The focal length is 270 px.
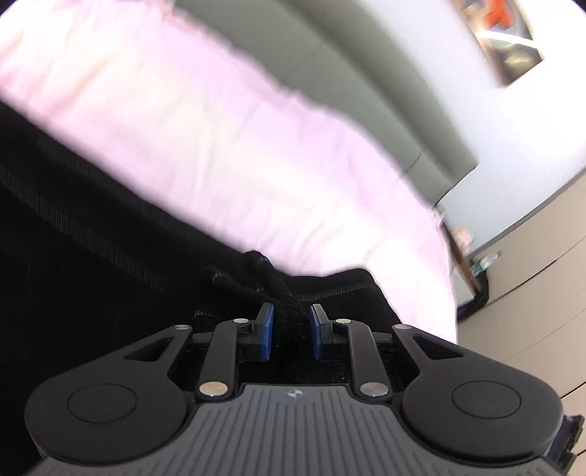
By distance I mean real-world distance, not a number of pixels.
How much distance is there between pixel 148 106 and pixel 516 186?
1.966 meters

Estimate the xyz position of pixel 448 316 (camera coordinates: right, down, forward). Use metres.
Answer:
(0.467, 0.216, 0.729)

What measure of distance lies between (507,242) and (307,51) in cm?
185.9

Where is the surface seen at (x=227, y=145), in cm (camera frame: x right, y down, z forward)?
(-9.8, -14.4, 37.3)

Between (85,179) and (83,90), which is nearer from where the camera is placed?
(85,179)

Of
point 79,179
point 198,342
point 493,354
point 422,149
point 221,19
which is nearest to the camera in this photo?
point 198,342

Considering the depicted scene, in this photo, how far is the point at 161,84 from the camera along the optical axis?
1.051 feet

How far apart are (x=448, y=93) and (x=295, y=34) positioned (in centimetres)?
76.4

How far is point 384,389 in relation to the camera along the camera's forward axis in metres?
0.061

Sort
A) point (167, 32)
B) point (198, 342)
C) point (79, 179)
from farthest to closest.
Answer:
point (167, 32) → point (79, 179) → point (198, 342)

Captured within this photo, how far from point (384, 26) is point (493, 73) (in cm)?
64.7

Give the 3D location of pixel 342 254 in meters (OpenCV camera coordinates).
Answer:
(0.080, 0.015, 0.463)

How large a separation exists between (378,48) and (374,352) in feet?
3.606

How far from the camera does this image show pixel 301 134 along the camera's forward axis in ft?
2.041

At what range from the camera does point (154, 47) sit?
1.151 feet

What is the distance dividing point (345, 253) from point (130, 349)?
0.422m

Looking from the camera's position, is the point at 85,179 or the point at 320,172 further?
the point at 320,172

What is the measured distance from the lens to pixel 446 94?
1.005m

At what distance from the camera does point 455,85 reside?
972 millimetres

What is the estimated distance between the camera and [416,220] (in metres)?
0.826

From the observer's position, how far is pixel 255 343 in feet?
0.320

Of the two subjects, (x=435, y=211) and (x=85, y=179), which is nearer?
(x=85, y=179)

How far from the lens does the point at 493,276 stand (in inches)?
62.88
